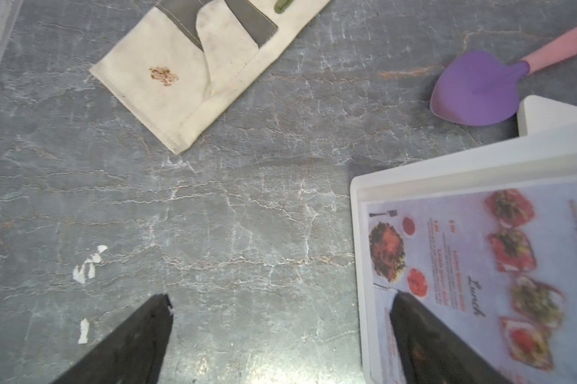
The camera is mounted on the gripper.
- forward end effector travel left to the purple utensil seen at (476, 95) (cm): 18.4
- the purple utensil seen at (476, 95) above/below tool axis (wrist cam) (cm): up 3.9
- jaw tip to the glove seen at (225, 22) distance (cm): 25.9
